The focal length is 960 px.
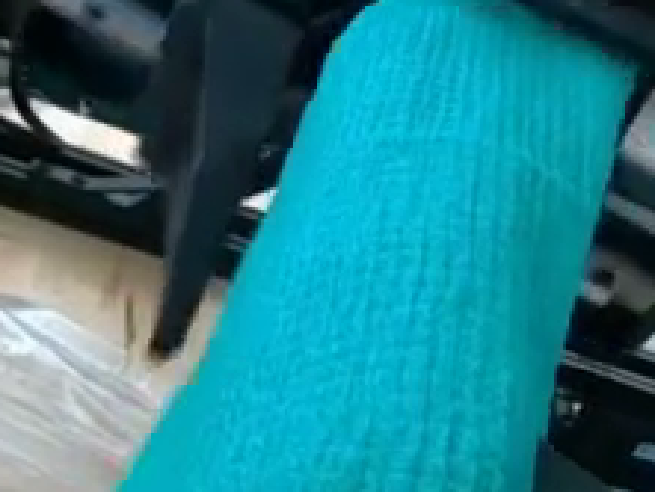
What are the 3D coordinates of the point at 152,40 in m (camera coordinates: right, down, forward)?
(-0.043, -0.051, 0.245)

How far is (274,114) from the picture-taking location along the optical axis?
0.221m

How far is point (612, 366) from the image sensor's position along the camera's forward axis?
2.203 feet

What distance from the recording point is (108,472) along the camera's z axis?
39.8cm

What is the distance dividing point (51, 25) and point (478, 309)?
0.613 feet

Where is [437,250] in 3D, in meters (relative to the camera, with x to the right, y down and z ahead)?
(0.012, 0.001, 0.101)

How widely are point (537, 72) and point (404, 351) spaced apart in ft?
0.177

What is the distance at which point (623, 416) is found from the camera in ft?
2.169

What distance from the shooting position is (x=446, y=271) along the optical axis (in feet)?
0.324

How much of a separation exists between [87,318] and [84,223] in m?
0.093

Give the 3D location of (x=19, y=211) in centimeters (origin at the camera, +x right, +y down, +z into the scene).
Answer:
(-17.8, -1.9, 56.7)

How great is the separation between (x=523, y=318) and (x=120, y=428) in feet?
1.165

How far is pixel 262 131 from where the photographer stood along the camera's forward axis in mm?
217

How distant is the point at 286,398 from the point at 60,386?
36.9 centimetres

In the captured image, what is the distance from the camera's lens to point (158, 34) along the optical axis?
0.245m

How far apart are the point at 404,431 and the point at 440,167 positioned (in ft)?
0.120

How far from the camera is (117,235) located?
0.579 metres

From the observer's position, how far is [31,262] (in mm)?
528
